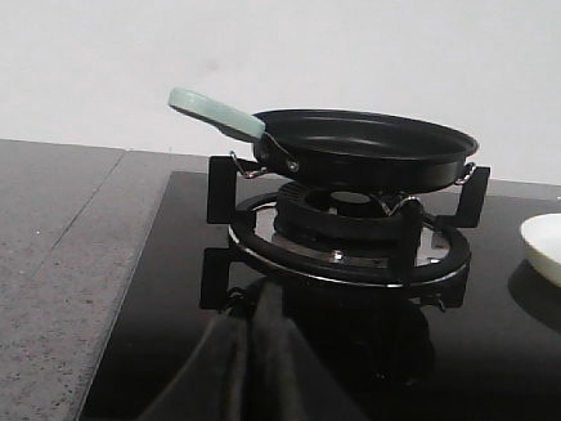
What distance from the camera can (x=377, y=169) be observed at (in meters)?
0.379

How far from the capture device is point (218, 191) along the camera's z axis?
439 millimetres

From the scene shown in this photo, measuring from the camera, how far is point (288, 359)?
0.316ft

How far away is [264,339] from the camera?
0.348ft

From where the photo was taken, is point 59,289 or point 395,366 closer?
point 395,366

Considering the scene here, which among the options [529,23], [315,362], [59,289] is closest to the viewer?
[315,362]

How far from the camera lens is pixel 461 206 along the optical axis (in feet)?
1.642

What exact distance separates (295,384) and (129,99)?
0.648m

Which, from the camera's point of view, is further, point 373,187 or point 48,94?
point 48,94

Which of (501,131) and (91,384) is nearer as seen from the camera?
(91,384)

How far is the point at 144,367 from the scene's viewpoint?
0.952ft

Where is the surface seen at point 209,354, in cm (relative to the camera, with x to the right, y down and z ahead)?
(-1.1, 2.3, 9.9)

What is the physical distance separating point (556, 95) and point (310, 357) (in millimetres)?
722

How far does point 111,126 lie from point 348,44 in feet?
0.912

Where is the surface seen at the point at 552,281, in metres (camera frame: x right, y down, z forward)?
(0.181, 0.047, 0.430)

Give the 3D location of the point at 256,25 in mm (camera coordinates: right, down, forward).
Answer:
(-26, -199, 682)

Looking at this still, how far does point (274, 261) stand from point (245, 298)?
0.049 m

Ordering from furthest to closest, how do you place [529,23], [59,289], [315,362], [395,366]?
1. [529,23]
2. [59,289]
3. [395,366]
4. [315,362]

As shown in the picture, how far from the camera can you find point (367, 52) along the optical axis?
70.1 cm

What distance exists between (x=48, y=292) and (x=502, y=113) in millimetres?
561

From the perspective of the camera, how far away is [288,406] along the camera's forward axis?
0.082 m

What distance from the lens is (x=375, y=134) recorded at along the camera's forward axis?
1.691ft

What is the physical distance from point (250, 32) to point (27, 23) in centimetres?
23.5
